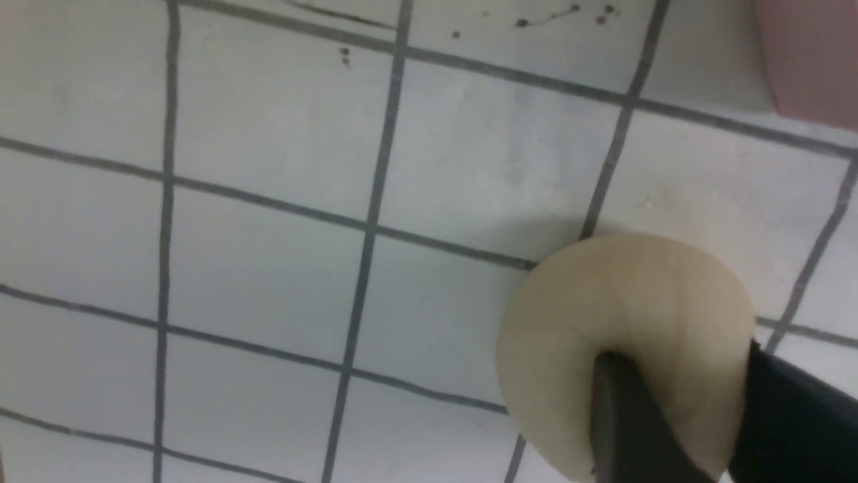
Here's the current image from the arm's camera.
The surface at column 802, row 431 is 1.9 inches above the table.
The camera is 5.2 inches above the table.
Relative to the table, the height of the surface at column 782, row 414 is 1.7 inches.
